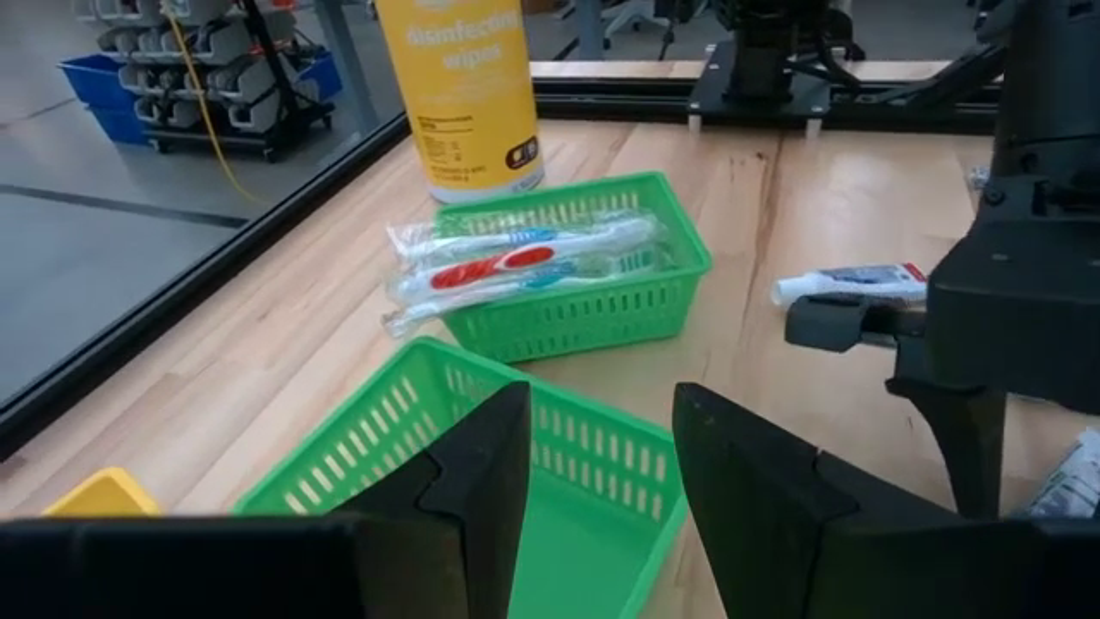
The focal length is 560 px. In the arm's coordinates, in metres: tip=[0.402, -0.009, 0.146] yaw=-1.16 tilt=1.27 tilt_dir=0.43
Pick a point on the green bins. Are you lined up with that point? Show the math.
Green bins: pixel (598, 317)
Where the gripper would land, going straight down: below the picture
Offset right in the picture ≈ 0.005 m
Offset up in the picture ≈ 0.168 m
Picture right, in the arm's axes = (cos(yaw), sin(yaw)) = (cos(-1.16), sin(-1.16)) = (0.399, -0.917)
Picture up, in the arm's axes = (-sin(yaw), cos(yaw)) = (0.917, 0.399)
Move = offset right * picture right + offset up * picture up = 0.005 * (0.399, -0.917) + 0.168 * (0.917, 0.399) = (0.156, 0.062) m
Target = tip + move = (0.402, -0.009) + (0.156, 0.062) = (0.558, 0.053) m
Length of the move = sqrt(0.156^2 + 0.062^2) = 0.168 m
Lined up (within 0.02 m)? 0.168 >= 0.02, so no
